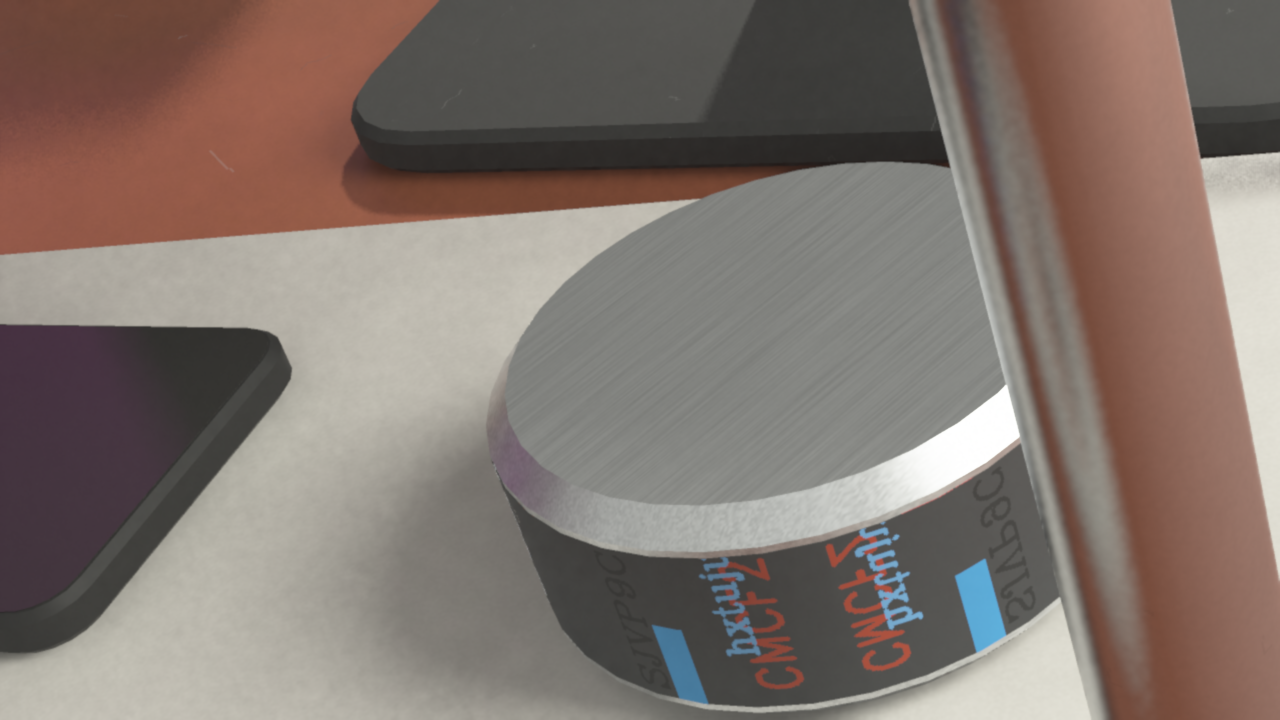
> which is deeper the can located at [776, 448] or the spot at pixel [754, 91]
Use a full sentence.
Comparing the spot at pixel [754, 91] and the can located at [776, 448], the more distant object is the spot at pixel [754, 91].
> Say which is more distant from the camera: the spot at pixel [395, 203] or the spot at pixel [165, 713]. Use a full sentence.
In this photo, of the spot at pixel [395, 203] and the spot at pixel [165, 713], the more distant one is the spot at pixel [395, 203].
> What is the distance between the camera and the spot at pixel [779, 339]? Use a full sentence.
Looking through the camera, the spot at pixel [779, 339] is about 31.7 centimetres away.
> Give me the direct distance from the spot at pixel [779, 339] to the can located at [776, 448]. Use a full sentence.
Taking depth into account, the spot at pixel [779, 339] and the can located at [776, 448] are 2.4 centimetres apart.
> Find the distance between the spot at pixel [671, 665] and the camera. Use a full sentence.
From the look of it, the spot at pixel [671, 665] is 30.7 centimetres from the camera.
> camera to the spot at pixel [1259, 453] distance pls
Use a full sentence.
In this image, the depth of the spot at pixel [1259, 453] is roughly 32.5 centimetres.
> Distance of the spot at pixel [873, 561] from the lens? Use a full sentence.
The distance between the lens and the spot at pixel [873, 561] is 29.0 centimetres.
